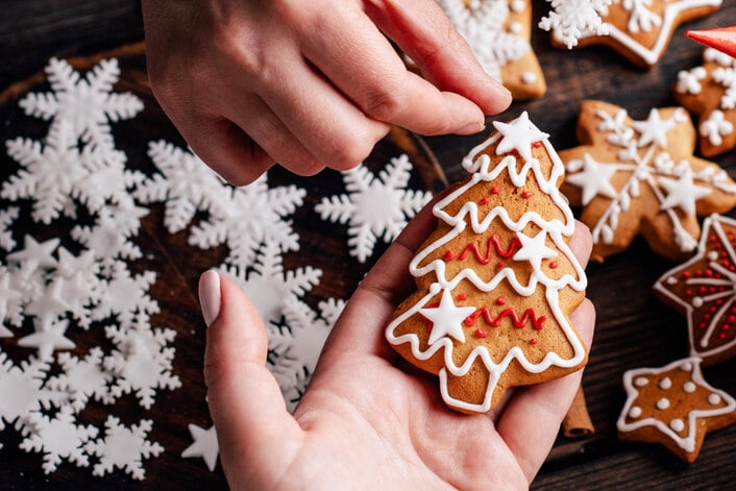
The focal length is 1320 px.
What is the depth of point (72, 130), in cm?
52.0
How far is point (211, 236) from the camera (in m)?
0.505
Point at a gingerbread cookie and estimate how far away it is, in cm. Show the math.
Position in the image: (496, 275)
Endpoints: (469, 411), (525, 113)
Apparent size = √((525 − 469)² + (411 − 113)²) = 303 px
Real size ≈ 10.0 cm
Depth = focal length × real size / apparent size = 1320 × 10.0 / 303 = 43.6 cm
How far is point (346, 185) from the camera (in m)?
0.509
